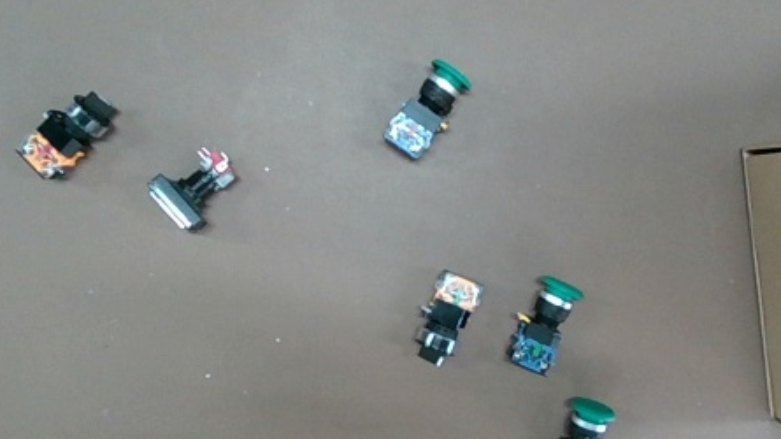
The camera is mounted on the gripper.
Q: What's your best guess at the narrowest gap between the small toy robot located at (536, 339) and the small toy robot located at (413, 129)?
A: 144 mm
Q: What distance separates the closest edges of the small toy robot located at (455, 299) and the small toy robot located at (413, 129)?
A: 95 mm
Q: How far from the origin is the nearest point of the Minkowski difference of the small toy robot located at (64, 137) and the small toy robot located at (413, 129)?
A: 223 mm
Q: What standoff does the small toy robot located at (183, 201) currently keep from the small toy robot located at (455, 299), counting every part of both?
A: 187 mm
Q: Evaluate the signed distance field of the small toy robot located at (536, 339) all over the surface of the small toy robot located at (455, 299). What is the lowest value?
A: 40 mm
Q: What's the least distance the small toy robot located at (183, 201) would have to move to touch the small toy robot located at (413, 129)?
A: 127 mm
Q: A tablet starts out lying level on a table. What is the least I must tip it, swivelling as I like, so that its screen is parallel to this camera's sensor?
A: 2°
